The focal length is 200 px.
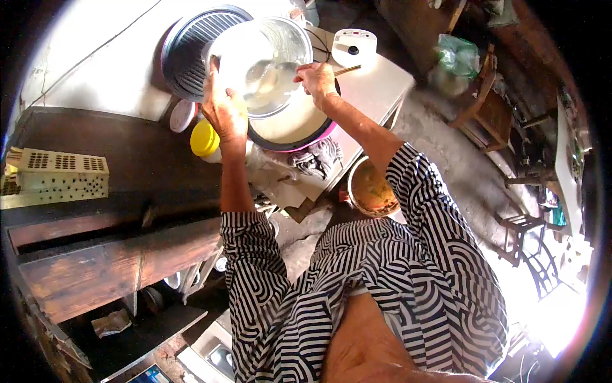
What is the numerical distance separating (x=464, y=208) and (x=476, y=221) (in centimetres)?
16.3

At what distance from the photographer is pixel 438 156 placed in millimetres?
991

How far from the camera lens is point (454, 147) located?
962 millimetres

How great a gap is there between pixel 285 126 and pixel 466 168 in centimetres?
124.6

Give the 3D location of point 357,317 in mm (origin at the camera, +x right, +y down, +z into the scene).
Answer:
(62, 126, 172)

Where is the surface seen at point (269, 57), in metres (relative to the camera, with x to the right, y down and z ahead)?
(-0.070, -0.334, 0.374)

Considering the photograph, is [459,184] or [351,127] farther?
[459,184]

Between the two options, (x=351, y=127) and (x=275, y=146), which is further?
(x=275, y=146)

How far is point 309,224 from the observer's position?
134.2 cm

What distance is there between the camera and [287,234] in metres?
1.386

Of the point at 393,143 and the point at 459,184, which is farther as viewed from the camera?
the point at 459,184

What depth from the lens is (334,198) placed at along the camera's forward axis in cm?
120.2

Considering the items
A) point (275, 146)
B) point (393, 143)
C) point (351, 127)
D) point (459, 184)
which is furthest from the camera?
point (459, 184)

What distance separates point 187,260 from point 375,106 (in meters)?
0.796

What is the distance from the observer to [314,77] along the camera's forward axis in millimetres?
288

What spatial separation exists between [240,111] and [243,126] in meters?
0.024

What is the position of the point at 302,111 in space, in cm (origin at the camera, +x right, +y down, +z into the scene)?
(1.4, -27.7, 59.2)

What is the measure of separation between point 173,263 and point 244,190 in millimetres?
402

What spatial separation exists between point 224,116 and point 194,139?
369 millimetres

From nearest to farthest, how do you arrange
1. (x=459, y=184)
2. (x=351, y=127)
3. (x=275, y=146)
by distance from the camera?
(x=351, y=127) < (x=275, y=146) < (x=459, y=184)

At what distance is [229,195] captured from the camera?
0.297 meters

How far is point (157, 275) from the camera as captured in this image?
43.3cm

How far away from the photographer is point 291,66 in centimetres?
36.5
